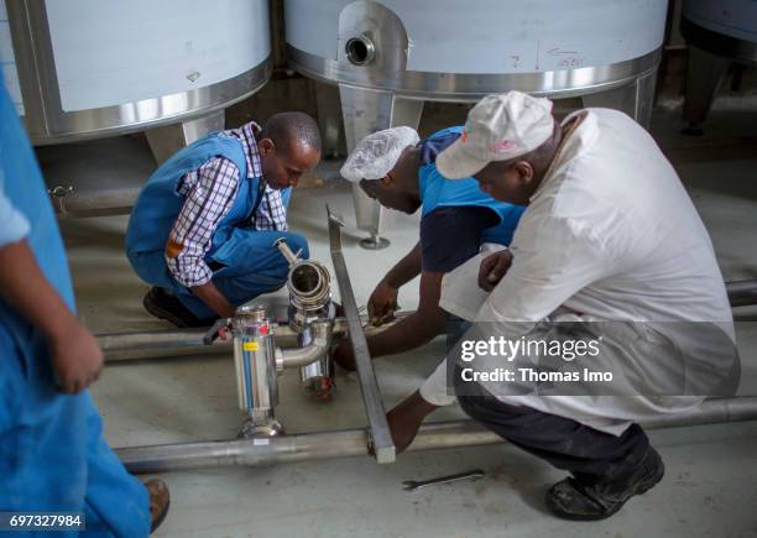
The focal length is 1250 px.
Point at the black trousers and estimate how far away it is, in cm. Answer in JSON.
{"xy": [553, 433], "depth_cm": 285.8}
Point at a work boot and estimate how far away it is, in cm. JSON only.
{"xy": [604, 491], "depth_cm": 294.0}
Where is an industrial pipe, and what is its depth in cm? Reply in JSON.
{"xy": [196, 341], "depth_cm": 353.8}
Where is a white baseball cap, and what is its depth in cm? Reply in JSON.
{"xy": [497, 132], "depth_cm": 260.0}
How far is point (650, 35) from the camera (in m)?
4.05
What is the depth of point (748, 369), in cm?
352.6
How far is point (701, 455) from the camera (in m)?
3.17
